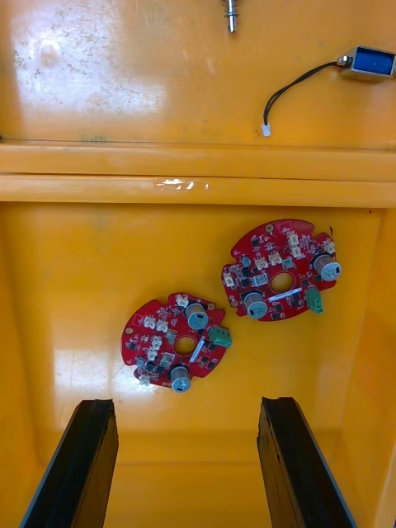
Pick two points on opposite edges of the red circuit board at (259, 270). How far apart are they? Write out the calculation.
Actual size ~ 7.4 cm
Edge pixels: (222, 271), (313, 269)
Apparent size = sqrt((313 - 222)**2 + (271 - 269)**2) = 91 px
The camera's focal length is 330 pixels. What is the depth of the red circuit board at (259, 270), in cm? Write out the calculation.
Distance = focal length * actual size / apparent size = 330 * 7.4 / 91 = 26.8 cm
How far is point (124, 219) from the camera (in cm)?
25.2
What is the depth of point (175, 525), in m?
0.283
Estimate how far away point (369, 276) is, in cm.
27.2
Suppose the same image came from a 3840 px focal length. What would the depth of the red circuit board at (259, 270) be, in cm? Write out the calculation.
Distance = focal length * actual size / apparent size = 3840 * 7.4 / 91 = 312.3 cm
